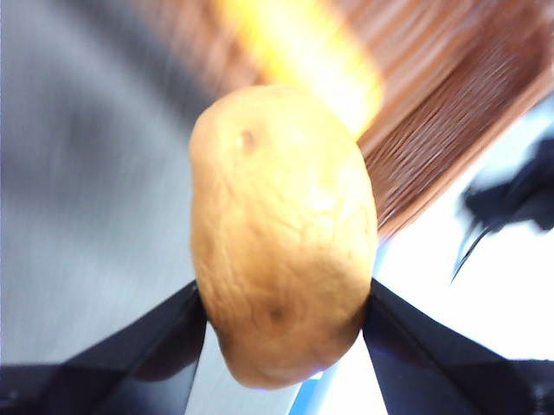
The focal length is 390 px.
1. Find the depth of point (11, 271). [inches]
10.1 in.
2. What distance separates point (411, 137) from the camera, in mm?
313 mm.
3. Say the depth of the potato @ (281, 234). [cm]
10.0 cm.
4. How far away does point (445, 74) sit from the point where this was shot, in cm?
31.3 cm.
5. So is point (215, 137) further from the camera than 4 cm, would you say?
Yep.
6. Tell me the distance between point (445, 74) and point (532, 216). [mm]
185 mm.
